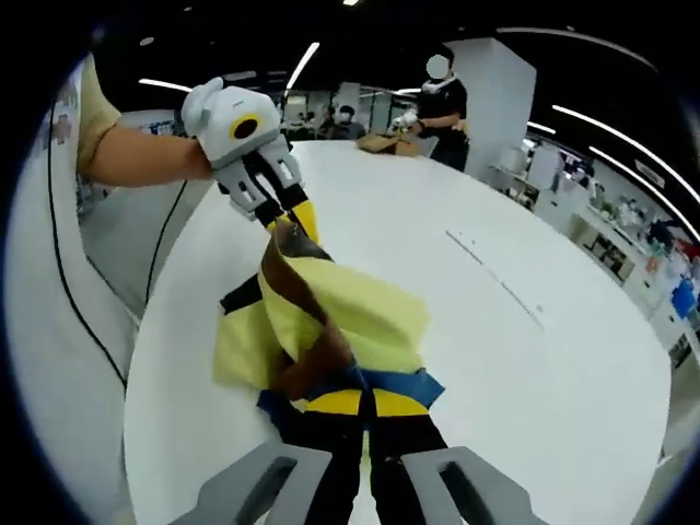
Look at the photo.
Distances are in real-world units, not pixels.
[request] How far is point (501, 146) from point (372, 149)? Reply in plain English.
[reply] Between point (501, 146) and point (372, 149), the distance is 2.201 metres.
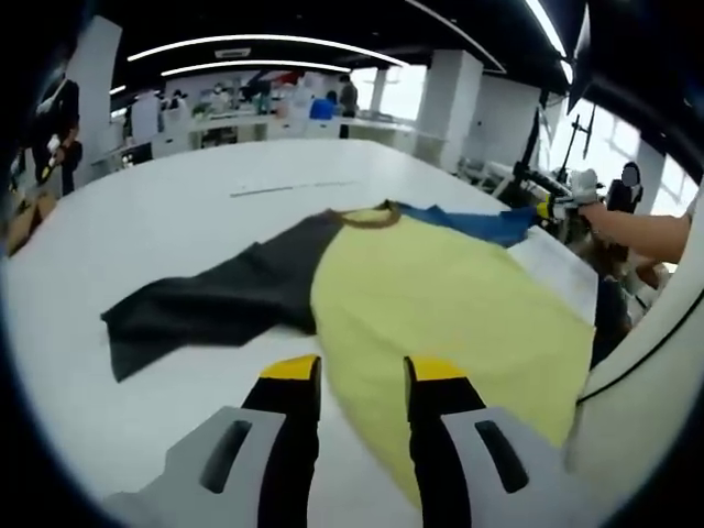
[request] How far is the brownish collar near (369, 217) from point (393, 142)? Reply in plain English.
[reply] Between the brownish collar near (369, 217) and point (393, 142), the distance is 2.789 metres.
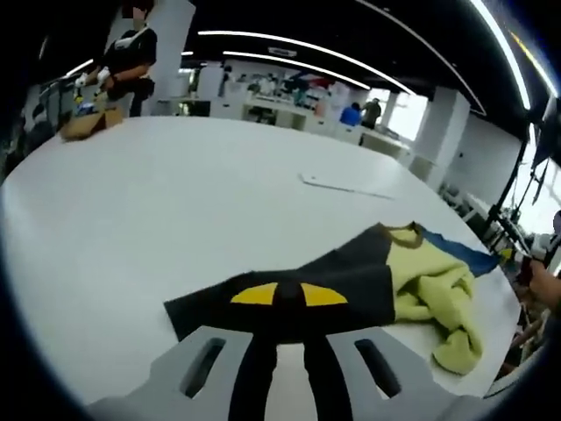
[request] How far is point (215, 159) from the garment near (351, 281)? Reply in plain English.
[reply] Between point (215, 159) and the garment near (351, 281), the distance is 0.399 metres.
